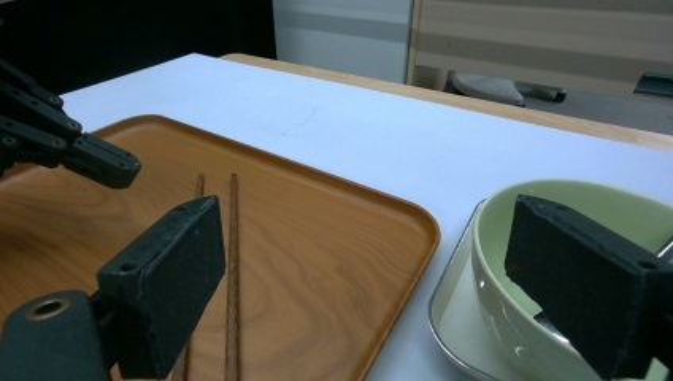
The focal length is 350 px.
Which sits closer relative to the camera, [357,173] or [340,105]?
[357,173]

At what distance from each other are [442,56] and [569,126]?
1075 millimetres

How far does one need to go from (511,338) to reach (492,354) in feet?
0.123

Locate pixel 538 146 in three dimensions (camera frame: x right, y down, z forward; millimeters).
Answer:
(210, -45, 355)

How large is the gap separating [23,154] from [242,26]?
4.658 ft

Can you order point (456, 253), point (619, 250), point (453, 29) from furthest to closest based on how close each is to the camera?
point (453, 29) > point (456, 253) > point (619, 250)

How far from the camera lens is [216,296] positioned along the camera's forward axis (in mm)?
214

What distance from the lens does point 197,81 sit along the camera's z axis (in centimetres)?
53.8

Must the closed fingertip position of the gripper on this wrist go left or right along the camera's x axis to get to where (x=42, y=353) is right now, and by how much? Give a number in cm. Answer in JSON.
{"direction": "left", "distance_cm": 5.0}

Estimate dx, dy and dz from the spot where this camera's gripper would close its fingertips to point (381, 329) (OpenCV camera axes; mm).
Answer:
(17, 72, 81)

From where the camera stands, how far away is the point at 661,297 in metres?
0.060

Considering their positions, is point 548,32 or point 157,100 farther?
point 548,32

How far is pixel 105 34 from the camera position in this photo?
3.413 ft

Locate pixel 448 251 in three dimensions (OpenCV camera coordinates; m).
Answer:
(0.080, 0.043, 0.244)

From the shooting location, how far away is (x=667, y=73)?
3.423 ft

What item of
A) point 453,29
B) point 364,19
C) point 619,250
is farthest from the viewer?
point 364,19

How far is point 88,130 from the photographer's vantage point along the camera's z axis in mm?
409

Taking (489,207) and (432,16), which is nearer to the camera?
(489,207)

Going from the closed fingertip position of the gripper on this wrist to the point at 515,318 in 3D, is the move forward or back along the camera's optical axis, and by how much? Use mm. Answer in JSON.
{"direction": "forward", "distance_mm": 22}

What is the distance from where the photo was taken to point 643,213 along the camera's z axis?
18.1 cm

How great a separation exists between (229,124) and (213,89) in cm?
12.8

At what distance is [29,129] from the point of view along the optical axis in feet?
0.669

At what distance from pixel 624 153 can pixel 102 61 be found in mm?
1284

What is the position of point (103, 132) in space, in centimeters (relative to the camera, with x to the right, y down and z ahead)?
(-25.9, -6.5, 38.3)

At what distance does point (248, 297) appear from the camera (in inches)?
8.37

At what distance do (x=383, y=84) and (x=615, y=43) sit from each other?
98.5cm

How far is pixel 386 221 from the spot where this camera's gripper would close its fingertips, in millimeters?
158
